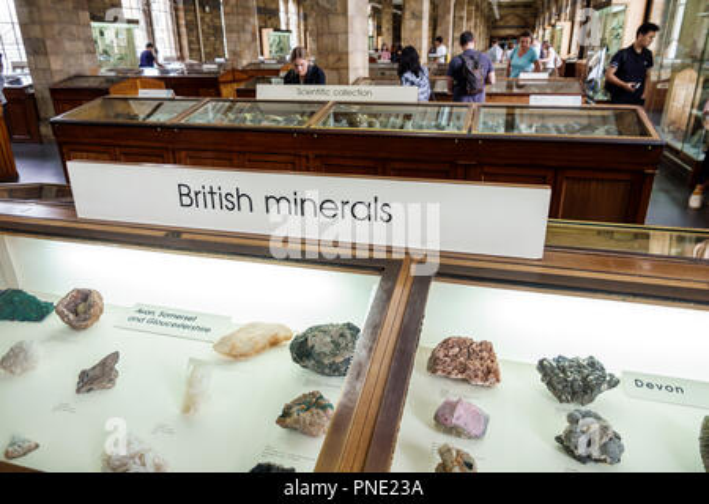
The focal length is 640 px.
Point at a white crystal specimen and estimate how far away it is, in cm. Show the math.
Location: (133, 459)
Endpoints: (101, 459), (166, 462)
Span in pixels = √((166 - 101)² + (462 - 459)²) = 65 px
Real span ≈ 8.9 cm
Distance = focal length · real span / span in pixels = 640 · 8.9 / 65 = 87.6 cm
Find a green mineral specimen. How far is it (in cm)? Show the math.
Location: (325, 348)
Endpoints: (292, 355), (356, 342)
Span in pixels = √((356 - 292)² + (355 - 342)²) = 65 px
Real span ≈ 10.3 cm
Distance = focal length · real span / span in pixels = 640 · 10.3 / 65 = 101.4 cm
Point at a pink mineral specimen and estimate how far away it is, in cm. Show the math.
Location: (465, 361)
Endpoints: (432, 353), (498, 369)
Span in pixels = √((498 - 432)² + (369 - 353)²) = 68 px
Real span ≈ 10.7 cm
Distance = focal length · real span / span in pixels = 640 · 10.7 / 68 = 100.7 cm
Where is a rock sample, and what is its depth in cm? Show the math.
Location: (575, 378)
Endpoints: (538, 370), (616, 385)
Span in pixels = √((616 - 538)² + (385 - 370)²) = 79 px
Real span ≈ 12.1 cm
Distance = focal length · real span / span in pixels = 640 · 12.1 / 79 = 98.0 cm
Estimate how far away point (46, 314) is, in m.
1.216
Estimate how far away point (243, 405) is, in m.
0.968
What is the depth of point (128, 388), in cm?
102.5
